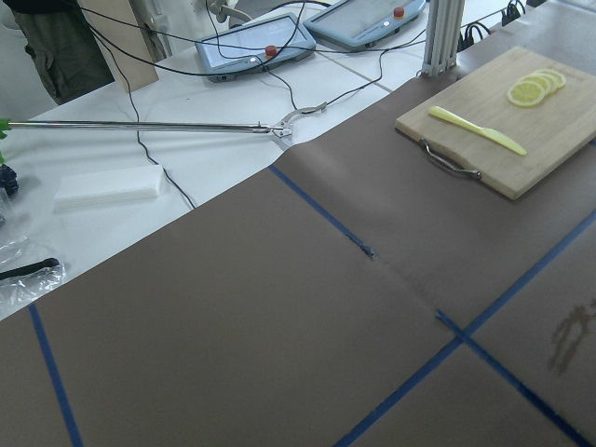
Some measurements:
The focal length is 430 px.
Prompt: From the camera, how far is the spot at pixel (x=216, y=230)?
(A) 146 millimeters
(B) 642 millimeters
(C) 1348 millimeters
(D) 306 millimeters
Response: B

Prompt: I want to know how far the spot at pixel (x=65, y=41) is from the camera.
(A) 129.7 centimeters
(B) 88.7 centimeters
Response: A

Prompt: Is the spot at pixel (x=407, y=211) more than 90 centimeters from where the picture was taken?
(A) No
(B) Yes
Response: A

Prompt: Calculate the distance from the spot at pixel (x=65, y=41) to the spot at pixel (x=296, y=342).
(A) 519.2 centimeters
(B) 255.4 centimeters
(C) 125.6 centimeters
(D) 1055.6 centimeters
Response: C

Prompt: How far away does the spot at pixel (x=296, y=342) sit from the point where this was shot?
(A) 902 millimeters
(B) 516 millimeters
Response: B

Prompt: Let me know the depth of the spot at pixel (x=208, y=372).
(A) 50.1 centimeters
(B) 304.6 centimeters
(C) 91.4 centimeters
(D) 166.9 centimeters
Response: A

